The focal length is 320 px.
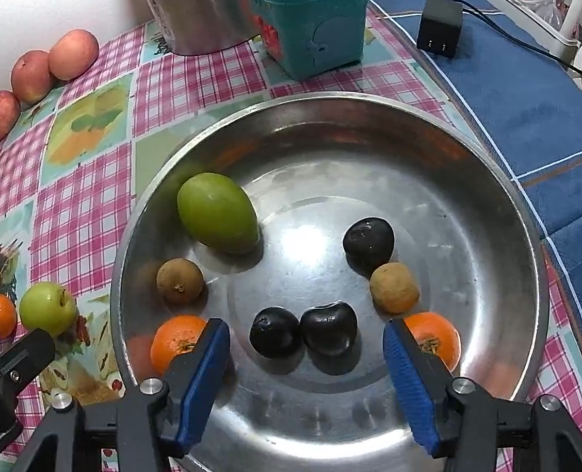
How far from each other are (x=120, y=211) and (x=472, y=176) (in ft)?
0.788

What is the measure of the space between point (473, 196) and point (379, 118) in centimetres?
7.5

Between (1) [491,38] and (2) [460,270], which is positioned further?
(1) [491,38]

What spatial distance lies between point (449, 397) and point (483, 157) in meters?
0.143

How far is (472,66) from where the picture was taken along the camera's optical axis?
9.06 inches

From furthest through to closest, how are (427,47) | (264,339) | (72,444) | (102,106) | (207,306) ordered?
(102,106)
(427,47)
(207,306)
(264,339)
(72,444)

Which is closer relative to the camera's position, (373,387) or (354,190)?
(373,387)

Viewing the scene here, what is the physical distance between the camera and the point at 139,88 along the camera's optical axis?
26.9 cm

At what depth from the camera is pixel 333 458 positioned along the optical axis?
13.2cm

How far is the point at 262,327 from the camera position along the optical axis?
0.147m

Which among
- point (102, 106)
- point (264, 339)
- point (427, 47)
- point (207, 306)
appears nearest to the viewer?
point (264, 339)

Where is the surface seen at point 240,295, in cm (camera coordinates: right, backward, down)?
(-3.0, -17.9, 3.4)

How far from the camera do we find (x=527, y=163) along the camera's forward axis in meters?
0.186

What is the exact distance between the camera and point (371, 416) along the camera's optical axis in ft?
0.469

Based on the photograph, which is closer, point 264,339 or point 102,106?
point 264,339

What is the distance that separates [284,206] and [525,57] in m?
0.316

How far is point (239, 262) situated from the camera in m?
0.187

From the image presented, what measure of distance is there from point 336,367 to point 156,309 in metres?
0.106

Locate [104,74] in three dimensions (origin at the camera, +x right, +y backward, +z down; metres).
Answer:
(-0.227, -0.298, -0.196)

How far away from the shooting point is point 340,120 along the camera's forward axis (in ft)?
0.625

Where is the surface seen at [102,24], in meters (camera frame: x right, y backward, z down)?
(-0.272, -0.318, -0.303)

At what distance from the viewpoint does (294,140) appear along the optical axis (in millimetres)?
199

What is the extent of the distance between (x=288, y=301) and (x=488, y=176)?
0.447 feet
